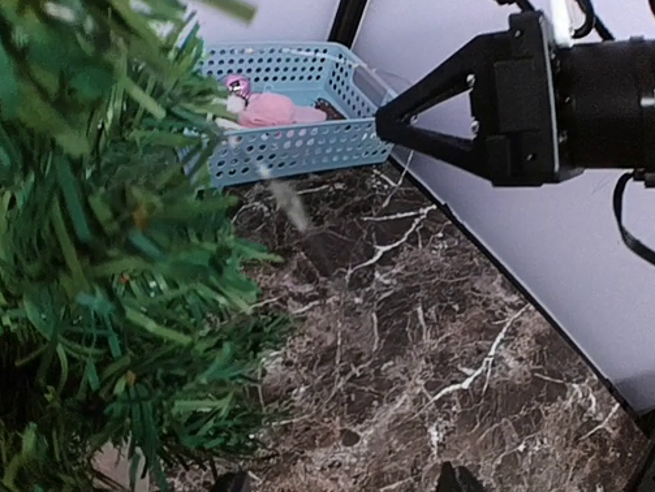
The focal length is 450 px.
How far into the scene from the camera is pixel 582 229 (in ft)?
1.620

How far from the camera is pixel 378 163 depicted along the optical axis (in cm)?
59.7

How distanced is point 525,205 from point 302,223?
29.7 centimetres

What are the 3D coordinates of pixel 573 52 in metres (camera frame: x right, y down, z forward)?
(0.098, -0.078, 0.149)

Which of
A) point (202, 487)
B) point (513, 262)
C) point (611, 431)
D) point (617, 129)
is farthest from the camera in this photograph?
point (513, 262)

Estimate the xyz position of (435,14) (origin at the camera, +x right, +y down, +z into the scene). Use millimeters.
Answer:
(149, -323, 556)

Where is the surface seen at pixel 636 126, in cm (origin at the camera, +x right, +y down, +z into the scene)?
(11.6, -4.6, 13.7)

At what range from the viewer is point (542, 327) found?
477mm

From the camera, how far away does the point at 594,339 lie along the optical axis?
518 mm

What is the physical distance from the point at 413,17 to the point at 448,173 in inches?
9.37

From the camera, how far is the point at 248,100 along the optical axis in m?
0.556

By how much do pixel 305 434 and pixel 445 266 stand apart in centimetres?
26.0

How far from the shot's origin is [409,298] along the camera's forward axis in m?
0.454

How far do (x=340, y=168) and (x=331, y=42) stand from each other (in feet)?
0.875

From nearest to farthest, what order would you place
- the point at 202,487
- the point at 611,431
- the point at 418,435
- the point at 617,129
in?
the point at 617,129, the point at 202,487, the point at 418,435, the point at 611,431

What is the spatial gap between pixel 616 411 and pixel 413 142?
1.410 ft

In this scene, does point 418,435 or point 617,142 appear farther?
point 418,435

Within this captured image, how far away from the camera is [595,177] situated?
18.01 inches

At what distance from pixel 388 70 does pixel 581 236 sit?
0.379 m

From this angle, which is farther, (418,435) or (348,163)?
(348,163)

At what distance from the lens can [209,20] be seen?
21.05 inches

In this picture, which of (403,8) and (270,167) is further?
(403,8)

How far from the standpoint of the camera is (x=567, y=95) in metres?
0.150
